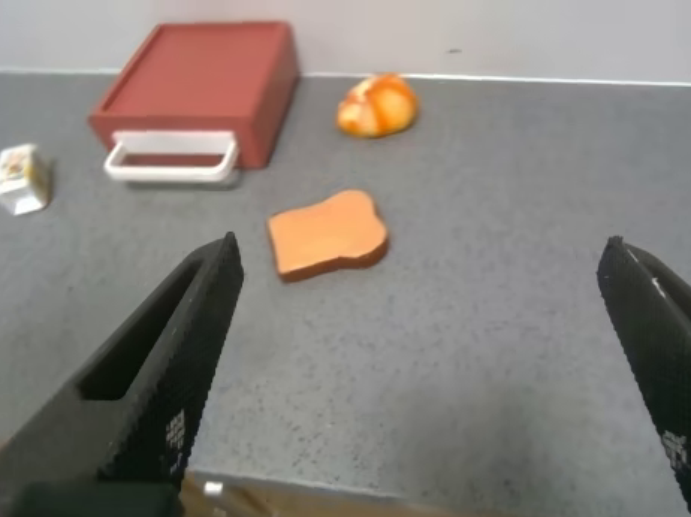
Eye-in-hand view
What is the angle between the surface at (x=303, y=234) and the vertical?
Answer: ~88 deg.
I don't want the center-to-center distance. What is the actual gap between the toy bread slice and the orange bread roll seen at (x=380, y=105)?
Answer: ~0.113 meters.
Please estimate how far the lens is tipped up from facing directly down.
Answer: ~39 deg.
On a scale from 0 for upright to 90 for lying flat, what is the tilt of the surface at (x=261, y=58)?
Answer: ~86 deg.
